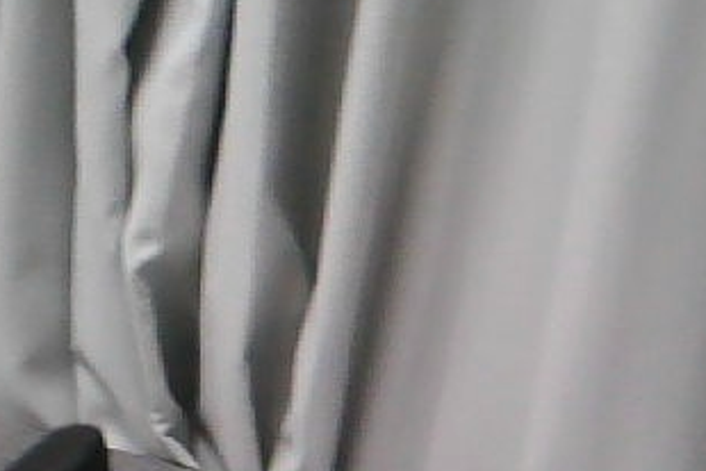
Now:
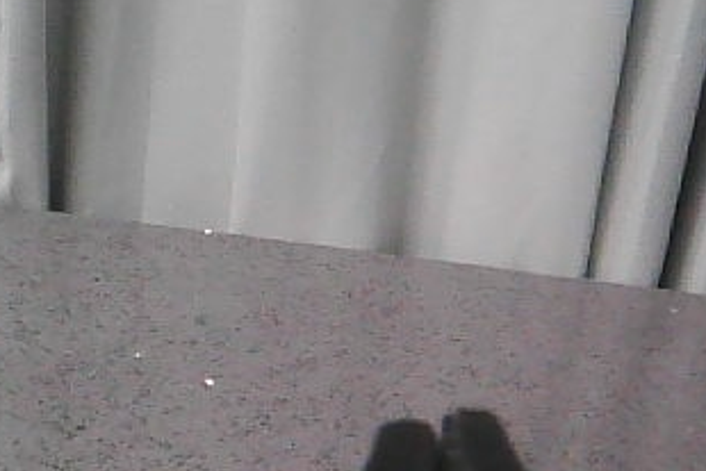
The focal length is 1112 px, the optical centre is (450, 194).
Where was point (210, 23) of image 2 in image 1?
[509, 326]
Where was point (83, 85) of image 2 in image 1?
[377, 378]
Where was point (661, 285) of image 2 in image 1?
out of view
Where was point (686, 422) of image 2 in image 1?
out of view
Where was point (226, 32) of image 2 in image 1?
[524, 336]
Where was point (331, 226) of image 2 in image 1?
out of view
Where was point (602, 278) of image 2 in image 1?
out of view
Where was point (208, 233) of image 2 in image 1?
out of view
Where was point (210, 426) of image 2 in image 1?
out of view
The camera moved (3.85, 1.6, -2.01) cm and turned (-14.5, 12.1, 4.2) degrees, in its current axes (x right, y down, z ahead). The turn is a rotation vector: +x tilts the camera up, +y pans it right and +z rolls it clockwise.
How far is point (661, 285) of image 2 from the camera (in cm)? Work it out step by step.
In image 1: out of view, so can't triangulate
Depth ≈ 75.0 cm
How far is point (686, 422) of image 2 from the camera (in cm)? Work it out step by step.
In image 1: out of view, so can't triangulate
Depth ≈ 59.1 cm
